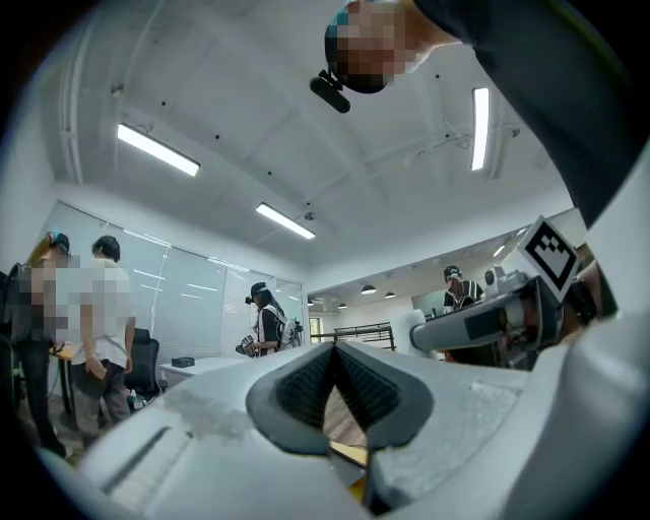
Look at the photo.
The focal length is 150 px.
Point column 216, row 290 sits 2.29m from the camera.
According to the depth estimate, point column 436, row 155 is 2.16m from the camera.
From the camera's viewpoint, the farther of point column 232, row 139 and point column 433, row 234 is point column 433, row 234.
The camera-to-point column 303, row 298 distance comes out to 4.01m.
